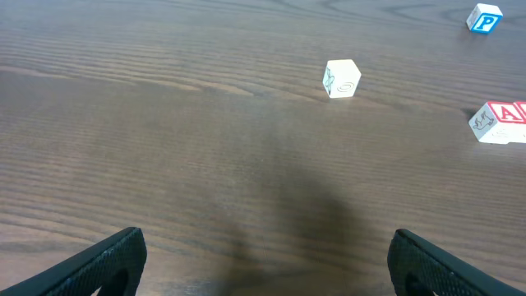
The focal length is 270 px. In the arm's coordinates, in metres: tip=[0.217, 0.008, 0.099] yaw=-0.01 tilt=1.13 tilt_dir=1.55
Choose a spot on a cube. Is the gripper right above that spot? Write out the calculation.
Cube: at (499, 122)
Spot straight below the gripper: below the picture
Error right in the picture: about 0.228 m
Error up in the picture: about 0.147 m
Picture right, in the arm's axes = (cos(yaw), sin(yaw)) = (cos(-0.01), sin(-0.01)) = (1.000, -0.010)
Picture up, in the arm's axes = (-sin(yaw), cos(yaw)) = (0.010, 1.000)
Move = error right * picture right + error up * picture up = 0.228 * (1.000, -0.010) + 0.147 * (0.010, 1.000) = (0.229, 0.145) m
Goal = tip + move = (0.217, 0.008) + (0.229, 0.145) = (0.446, 0.153) m
Distance to move = sqrt(0.229^2 + 0.145^2) = 0.271 m
Lined up (within 0.02 m)? 0.271 >= 0.02, so no
